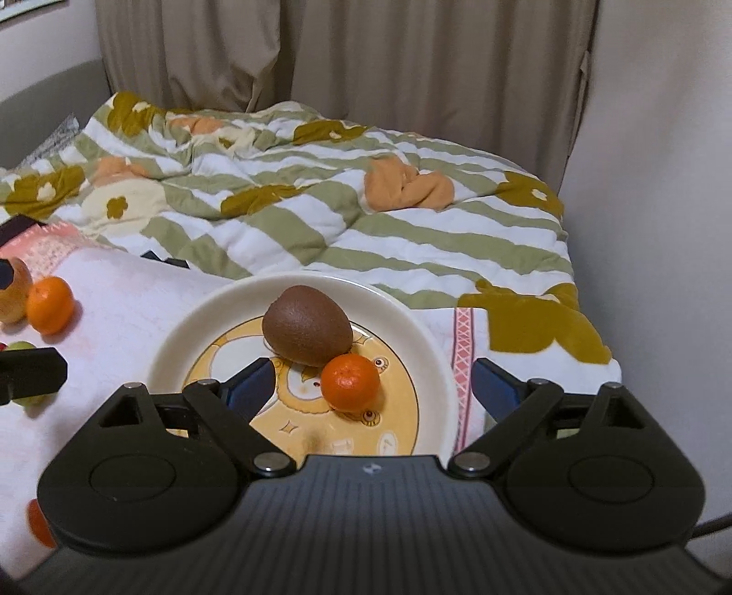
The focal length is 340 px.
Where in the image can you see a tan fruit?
(12, 298)

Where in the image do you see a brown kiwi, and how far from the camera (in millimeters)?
(305, 332), 215 millimeters

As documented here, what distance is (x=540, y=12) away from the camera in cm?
77.3

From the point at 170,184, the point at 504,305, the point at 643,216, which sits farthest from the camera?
the point at 170,184

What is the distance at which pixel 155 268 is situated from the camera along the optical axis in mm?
312

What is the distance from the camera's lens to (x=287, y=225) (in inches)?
23.67

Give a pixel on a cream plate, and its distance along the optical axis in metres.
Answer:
(426,348), 0.224 metres

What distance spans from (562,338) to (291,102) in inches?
48.79

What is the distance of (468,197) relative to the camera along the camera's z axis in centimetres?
79.1

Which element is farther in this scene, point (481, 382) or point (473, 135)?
point (473, 135)

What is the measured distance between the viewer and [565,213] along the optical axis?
3.295ft

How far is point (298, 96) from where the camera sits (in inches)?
47.49

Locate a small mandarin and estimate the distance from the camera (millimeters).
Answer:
(349, 382), 197 millimeters

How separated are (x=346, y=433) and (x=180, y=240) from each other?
0.579m

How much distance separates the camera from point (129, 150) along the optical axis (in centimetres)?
82.4

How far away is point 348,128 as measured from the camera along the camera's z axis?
43.69 inches

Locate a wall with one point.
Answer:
[663, 183]

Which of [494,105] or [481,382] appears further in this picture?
[494,105]

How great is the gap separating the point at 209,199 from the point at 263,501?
2.552ft

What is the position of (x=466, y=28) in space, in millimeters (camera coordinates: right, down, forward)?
(332, -870, 902)

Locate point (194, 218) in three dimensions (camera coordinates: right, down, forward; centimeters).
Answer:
(-38.4, -13.9, 67.0)

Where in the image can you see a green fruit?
(20, 347)

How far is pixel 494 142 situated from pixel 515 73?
30.3 centimetres
